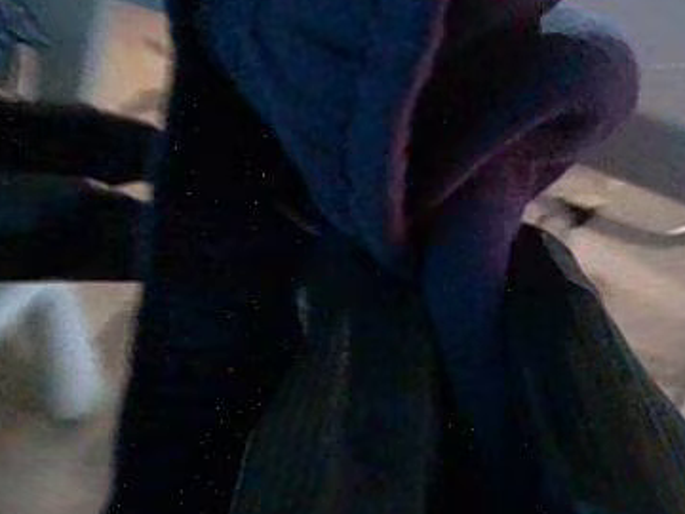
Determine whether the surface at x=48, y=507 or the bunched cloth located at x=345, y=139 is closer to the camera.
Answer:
bunched cloth located at x=345, y=139
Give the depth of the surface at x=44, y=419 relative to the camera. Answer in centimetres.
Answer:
104.0
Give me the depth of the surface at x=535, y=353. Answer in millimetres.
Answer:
63
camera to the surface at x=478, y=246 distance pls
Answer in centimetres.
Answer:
6.9
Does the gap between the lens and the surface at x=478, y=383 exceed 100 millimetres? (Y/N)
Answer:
N.
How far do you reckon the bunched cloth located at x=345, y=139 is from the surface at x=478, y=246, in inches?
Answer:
0.6
